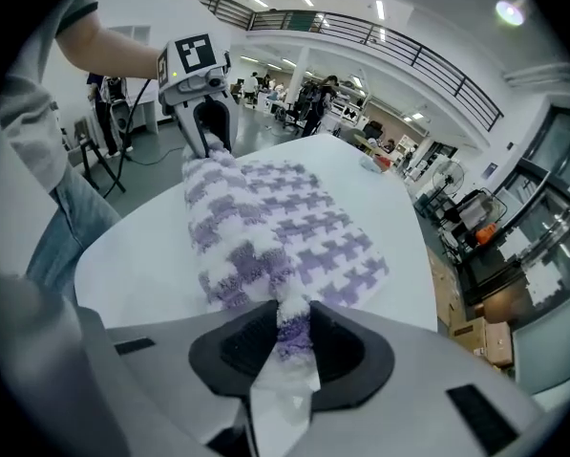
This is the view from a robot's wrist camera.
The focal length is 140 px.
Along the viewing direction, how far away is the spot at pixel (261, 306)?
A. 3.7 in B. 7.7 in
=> A. 3.7 in
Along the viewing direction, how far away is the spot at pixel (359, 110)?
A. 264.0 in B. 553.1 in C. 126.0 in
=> C. 126.0 in
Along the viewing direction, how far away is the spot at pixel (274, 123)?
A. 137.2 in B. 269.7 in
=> A. 137.2 in
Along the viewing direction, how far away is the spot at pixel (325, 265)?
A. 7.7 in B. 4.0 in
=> A. 7.7 in
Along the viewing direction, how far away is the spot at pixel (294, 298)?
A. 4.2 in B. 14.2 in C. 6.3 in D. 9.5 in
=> A. 4.2 in
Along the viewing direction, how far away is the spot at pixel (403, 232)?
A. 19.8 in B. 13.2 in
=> B. 13.2 in
